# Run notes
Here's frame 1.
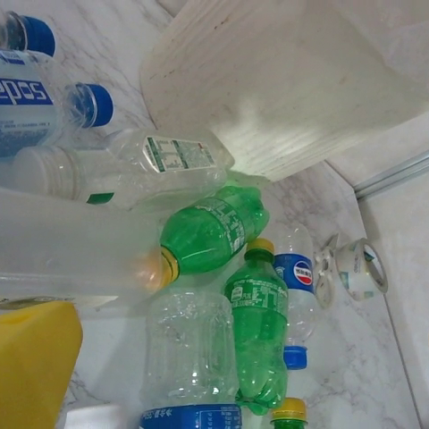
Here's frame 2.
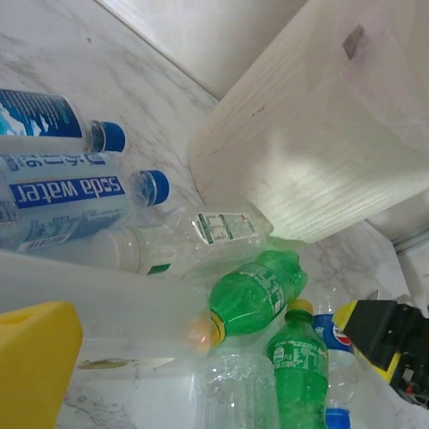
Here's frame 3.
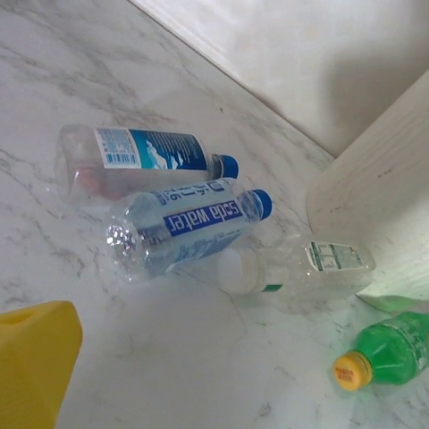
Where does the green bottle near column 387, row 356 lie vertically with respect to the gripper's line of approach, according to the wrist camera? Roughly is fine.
down 20 centimetres
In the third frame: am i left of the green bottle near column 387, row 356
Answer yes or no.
yes
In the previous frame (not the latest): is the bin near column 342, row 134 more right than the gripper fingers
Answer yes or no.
yes
